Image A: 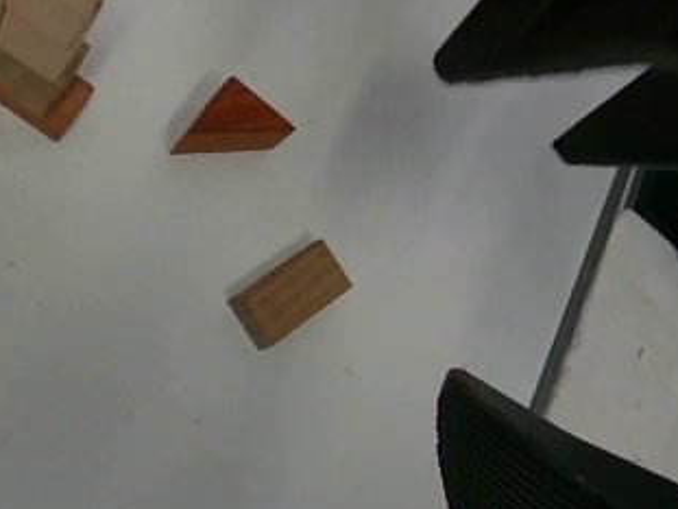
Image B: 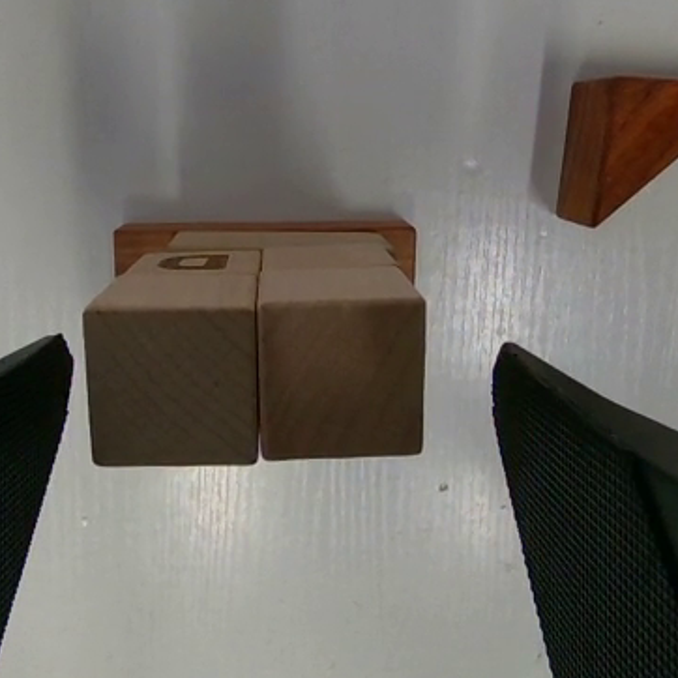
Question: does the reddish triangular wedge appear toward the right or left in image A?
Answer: left

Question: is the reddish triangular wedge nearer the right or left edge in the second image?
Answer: right

